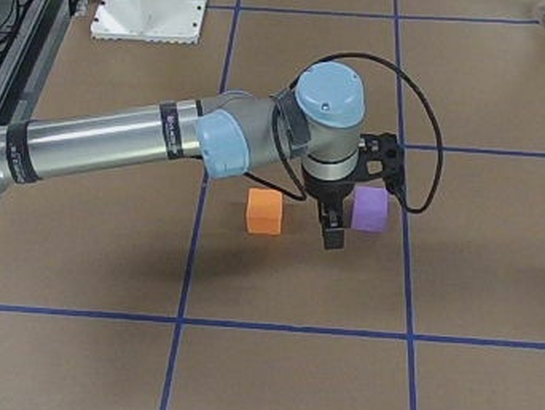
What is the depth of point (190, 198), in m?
1.16
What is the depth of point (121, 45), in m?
1.40
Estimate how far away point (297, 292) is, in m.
1.05
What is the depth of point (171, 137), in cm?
75.4
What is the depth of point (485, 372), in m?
0.97
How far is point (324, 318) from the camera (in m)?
1.02
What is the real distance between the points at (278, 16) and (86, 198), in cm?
63.8
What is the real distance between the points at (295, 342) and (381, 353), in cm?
14.5
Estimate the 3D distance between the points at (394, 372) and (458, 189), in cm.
39.1
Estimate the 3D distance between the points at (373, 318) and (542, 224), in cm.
38.3
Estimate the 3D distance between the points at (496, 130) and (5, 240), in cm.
100.8
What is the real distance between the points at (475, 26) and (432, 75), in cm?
20.8
